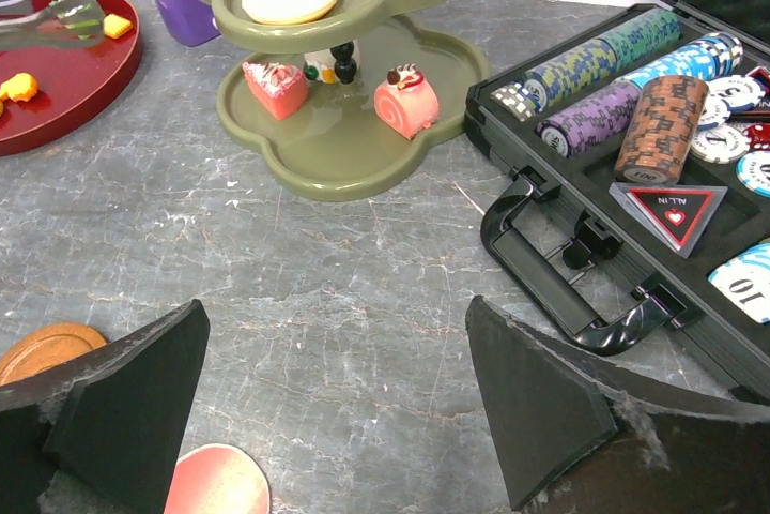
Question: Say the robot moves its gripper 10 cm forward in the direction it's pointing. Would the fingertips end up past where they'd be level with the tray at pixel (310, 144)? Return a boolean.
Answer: False

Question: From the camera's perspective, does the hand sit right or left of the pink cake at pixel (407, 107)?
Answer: left

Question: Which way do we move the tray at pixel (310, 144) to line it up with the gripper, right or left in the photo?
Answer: right

